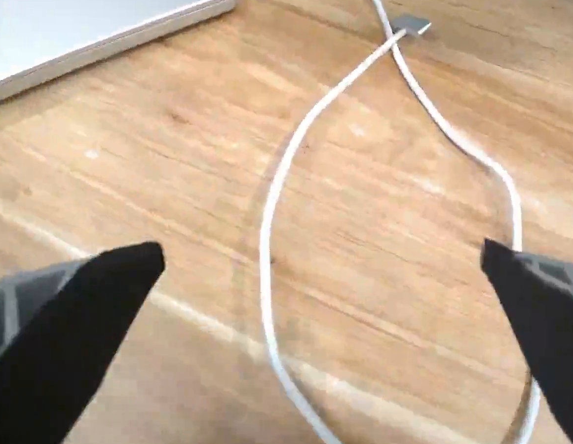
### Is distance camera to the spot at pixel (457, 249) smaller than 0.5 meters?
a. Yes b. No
a

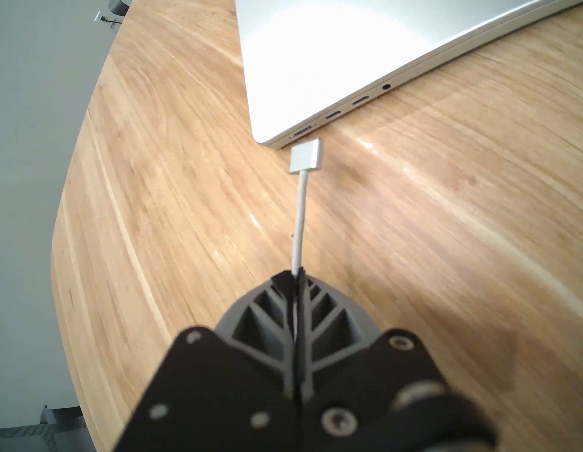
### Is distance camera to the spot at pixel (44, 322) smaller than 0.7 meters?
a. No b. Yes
a

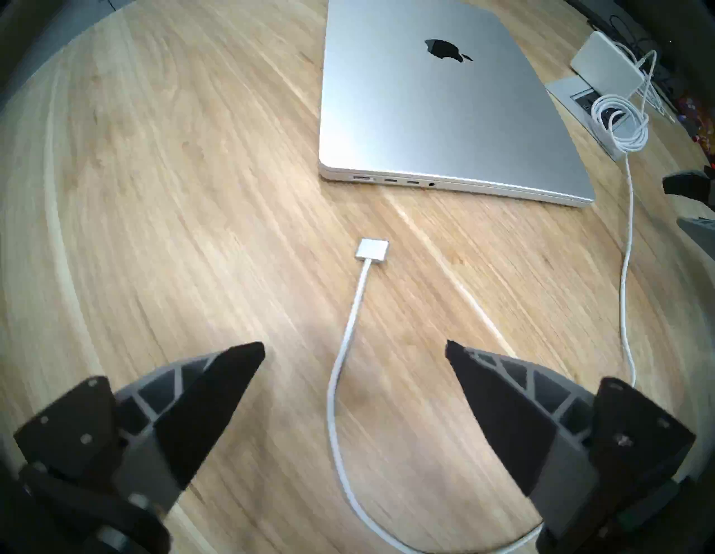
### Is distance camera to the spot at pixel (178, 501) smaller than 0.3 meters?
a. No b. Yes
b

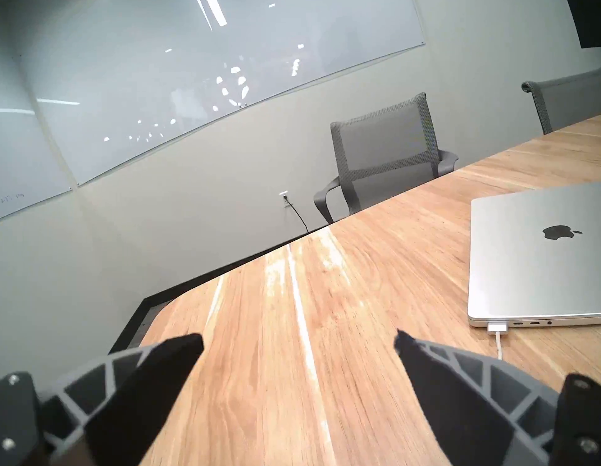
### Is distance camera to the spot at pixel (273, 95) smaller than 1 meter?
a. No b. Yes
a

